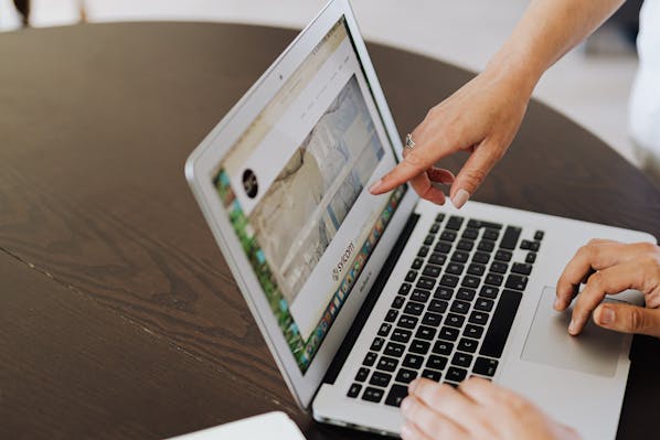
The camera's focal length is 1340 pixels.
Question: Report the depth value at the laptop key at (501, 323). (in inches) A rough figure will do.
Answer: 44 in

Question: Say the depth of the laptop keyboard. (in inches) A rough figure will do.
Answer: 44 in

